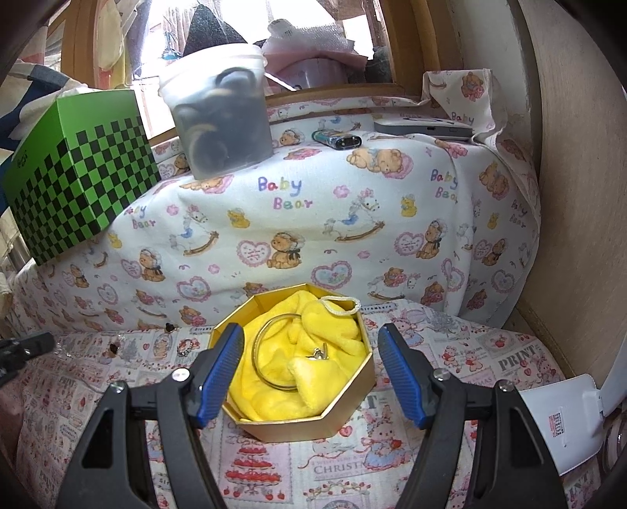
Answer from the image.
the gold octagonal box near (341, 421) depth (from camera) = 12.7 cm
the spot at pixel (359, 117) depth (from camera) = 22.6 cm
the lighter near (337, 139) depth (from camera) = 16.4 cm
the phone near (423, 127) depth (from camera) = 17.2 cm
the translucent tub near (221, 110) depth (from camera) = 14.1 cm
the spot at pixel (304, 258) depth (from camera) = 20.2 cm
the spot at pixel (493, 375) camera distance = 14.4 cm
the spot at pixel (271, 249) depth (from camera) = 19.5 cm
